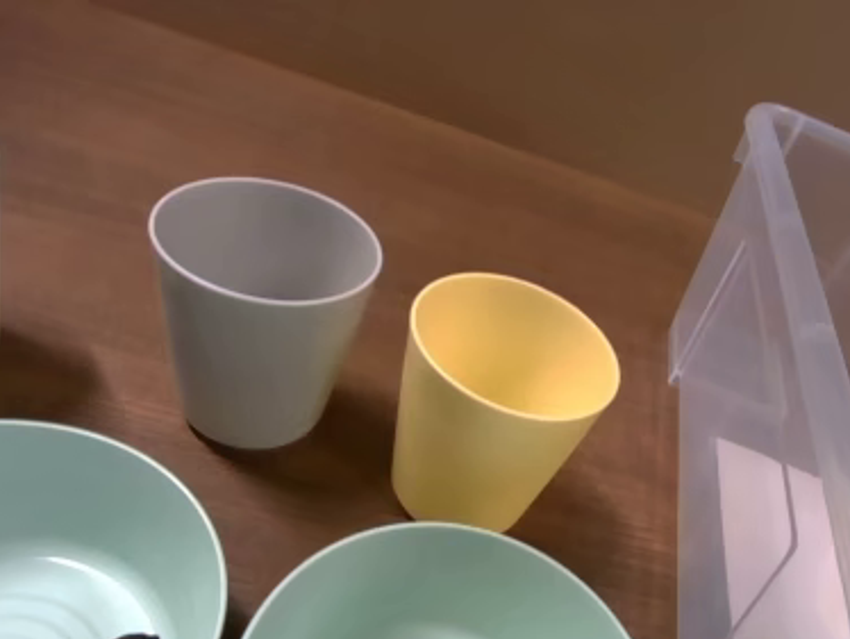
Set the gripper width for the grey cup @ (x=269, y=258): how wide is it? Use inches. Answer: approx. 2.7 inches
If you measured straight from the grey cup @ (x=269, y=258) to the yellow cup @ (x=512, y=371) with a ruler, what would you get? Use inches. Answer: approx. 4.2 inches
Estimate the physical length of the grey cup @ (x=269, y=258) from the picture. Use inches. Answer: approx. 3.9 inches
